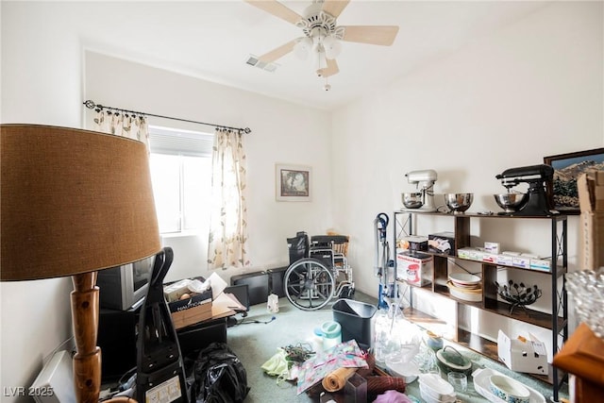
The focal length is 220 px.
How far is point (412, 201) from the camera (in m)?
2.355
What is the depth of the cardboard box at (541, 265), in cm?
157.0
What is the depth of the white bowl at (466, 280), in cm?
207.4
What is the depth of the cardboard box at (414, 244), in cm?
237.5
